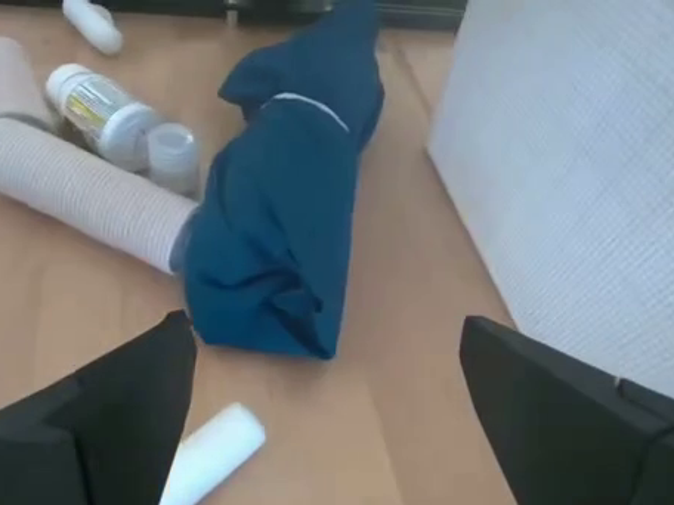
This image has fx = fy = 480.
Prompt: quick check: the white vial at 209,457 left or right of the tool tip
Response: left

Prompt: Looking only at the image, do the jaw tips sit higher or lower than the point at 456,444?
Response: higher

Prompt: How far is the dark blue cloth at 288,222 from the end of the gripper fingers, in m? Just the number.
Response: 0.15

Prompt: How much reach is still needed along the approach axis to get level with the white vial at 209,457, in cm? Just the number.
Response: 9

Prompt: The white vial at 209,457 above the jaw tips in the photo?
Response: no

